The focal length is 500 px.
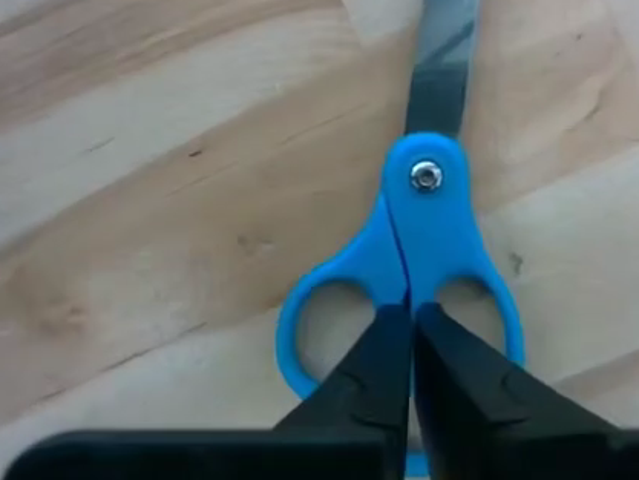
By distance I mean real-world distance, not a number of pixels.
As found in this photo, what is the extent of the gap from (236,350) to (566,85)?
0.087m

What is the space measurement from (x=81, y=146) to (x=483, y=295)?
0.090m

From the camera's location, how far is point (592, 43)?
3.28 inches

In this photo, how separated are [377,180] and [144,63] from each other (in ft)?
0.173

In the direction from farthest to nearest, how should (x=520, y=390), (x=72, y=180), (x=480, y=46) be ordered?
(x=72, y=180), (x=480, y=46), (x=520, y=390)

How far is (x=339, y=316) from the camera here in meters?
0.105

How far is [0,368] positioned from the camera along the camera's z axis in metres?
0.130

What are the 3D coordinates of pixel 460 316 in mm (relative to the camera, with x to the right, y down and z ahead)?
(28, 15, 97)

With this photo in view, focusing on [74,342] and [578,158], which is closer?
[578,158]

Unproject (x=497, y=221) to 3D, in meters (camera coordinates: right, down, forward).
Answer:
(0.035, -0.004, 0.094)

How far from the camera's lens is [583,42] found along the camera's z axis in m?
0.084

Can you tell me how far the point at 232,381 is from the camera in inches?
4.56

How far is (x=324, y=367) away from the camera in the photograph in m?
0.109

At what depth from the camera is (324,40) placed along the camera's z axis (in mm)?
94

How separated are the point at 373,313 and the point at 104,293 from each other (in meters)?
0.062

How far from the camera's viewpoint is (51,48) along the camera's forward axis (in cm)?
10.7

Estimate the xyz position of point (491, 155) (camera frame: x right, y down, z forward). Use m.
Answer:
(0.033, -0.016, 0.092)

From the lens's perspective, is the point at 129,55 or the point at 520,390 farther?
the point at 129,55

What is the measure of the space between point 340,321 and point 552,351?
4.4 centimetres

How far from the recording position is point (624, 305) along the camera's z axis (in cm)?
9.2

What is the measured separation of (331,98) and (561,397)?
66 millimetres

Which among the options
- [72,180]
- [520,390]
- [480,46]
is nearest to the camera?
[520,390]
